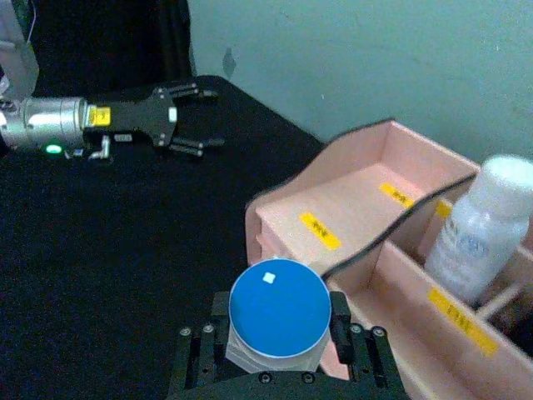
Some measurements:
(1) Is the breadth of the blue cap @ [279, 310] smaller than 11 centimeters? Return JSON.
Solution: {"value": true}
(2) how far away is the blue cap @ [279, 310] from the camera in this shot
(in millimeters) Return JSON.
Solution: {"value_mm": 151}
